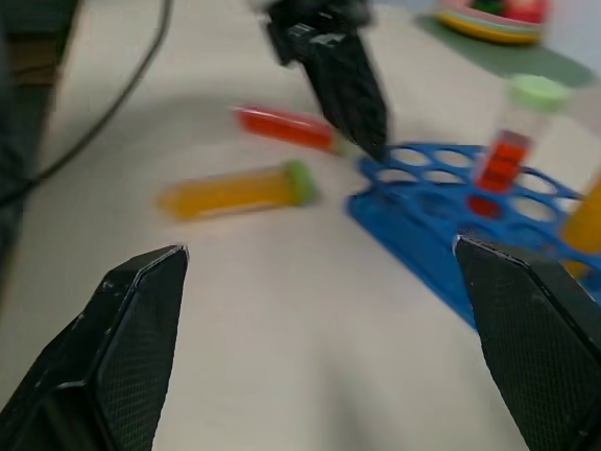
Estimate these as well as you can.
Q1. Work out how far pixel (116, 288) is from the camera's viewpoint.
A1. Around 6.9 centimetres.

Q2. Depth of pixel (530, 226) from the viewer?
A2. Around 27.3 centimetres.

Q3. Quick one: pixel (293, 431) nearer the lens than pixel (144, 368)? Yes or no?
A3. No.

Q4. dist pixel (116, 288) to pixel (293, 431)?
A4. Around 15.6 centimetres.

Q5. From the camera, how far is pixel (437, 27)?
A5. Around 77.1 centimetres.

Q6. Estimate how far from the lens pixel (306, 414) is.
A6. Around 20.2 centimetres.

